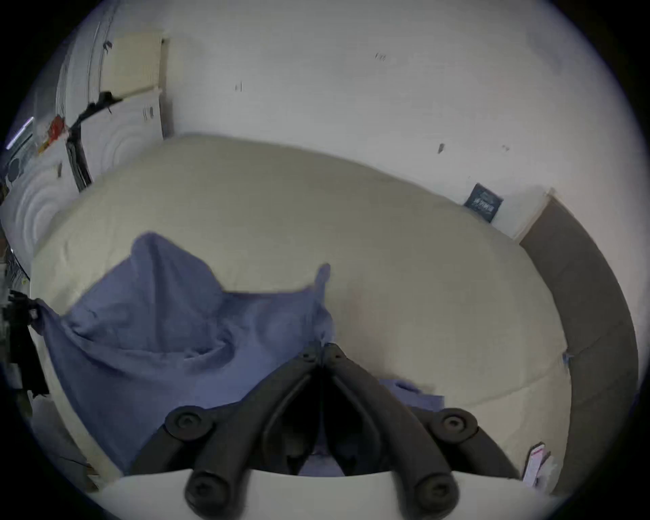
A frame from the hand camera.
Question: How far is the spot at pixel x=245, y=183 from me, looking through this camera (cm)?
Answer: 45.6 cm.

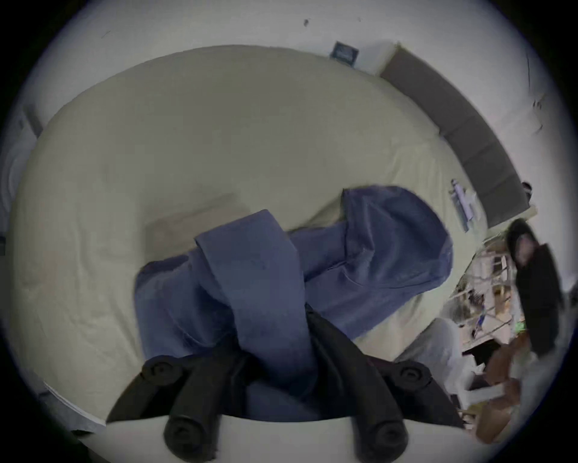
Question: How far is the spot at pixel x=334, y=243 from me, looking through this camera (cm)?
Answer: 18.0 cm.

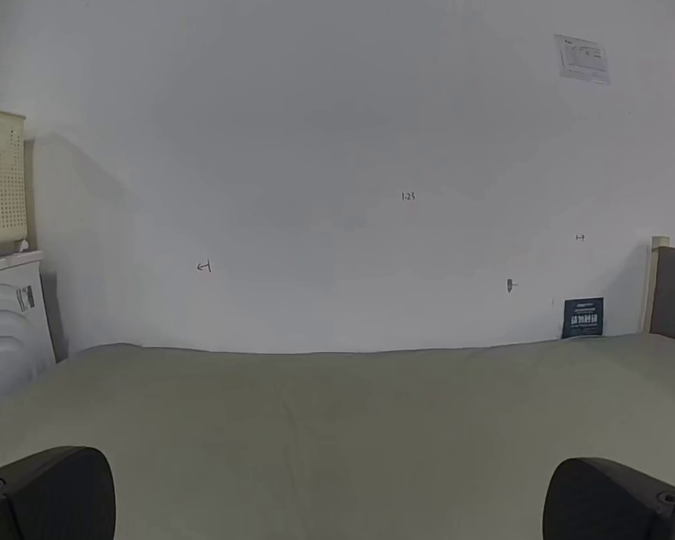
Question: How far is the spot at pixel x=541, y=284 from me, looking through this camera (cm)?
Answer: 116.4 cm.

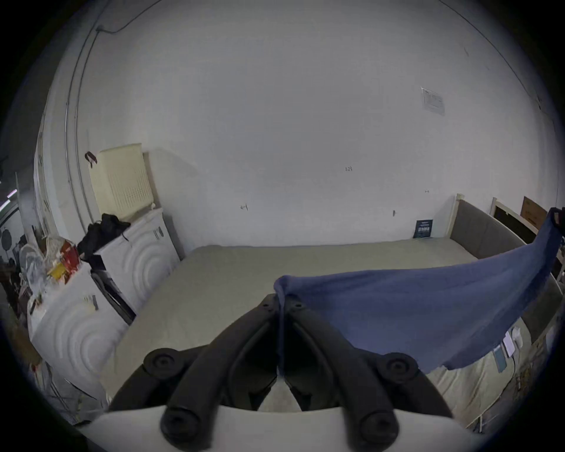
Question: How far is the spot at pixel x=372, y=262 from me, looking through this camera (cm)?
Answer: 81.8 cm.

